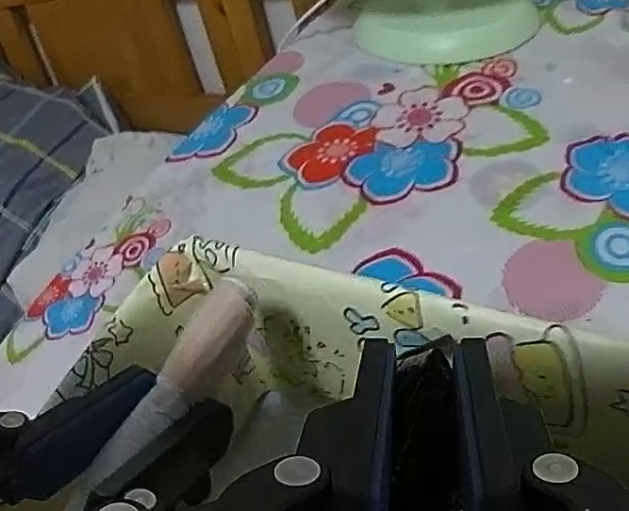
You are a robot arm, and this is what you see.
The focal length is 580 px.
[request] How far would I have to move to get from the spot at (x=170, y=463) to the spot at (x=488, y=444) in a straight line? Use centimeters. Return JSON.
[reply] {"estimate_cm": 7.7}
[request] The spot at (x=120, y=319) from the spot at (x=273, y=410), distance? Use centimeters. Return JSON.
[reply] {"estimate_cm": 9.1}
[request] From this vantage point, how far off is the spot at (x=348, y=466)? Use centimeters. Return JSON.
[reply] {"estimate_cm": 8.5}
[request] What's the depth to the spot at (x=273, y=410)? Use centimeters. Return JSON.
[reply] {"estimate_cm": 25.1}
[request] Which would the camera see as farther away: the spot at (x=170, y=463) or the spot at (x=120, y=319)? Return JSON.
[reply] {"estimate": "spot at (x=120, y=319)"}
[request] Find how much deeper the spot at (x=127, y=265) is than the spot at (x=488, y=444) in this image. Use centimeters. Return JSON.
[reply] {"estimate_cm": 27.3}
